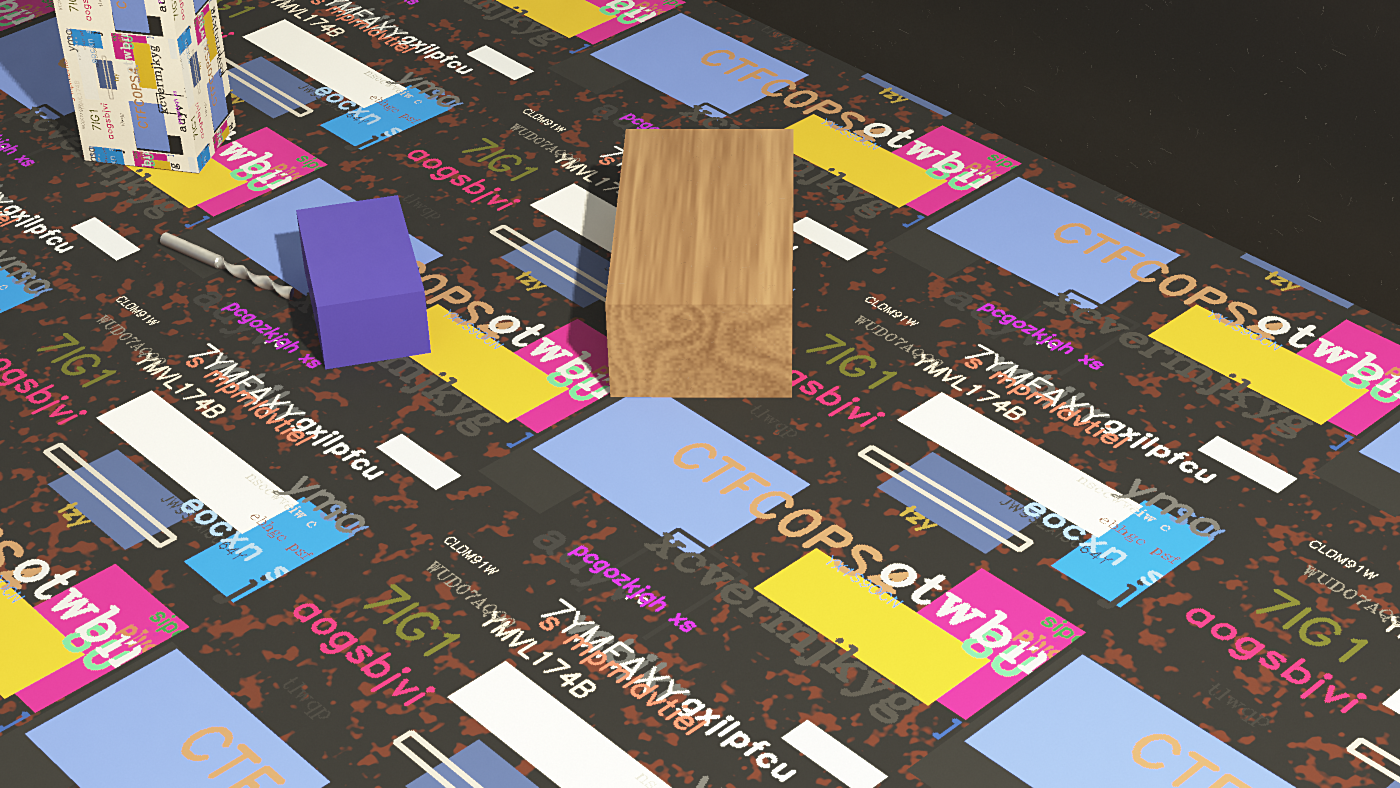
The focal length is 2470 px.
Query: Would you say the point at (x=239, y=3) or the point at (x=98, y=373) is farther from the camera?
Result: the point at (x=239, y=3)
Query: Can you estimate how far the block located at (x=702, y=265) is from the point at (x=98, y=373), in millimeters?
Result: 208 mm
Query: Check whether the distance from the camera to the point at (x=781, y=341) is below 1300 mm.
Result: yep
